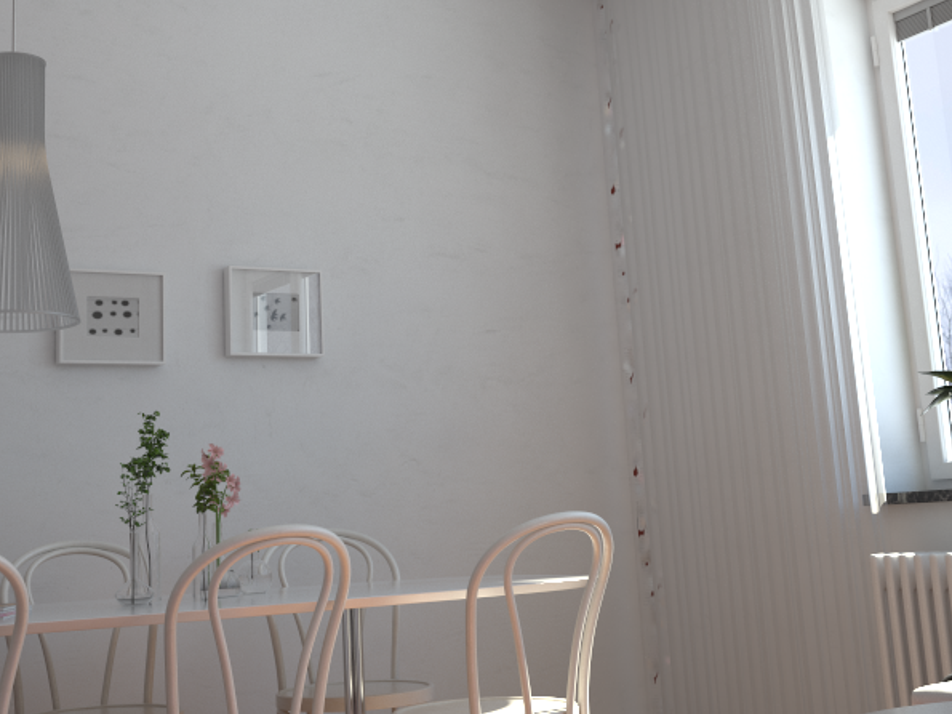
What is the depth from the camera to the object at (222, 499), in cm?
327.1
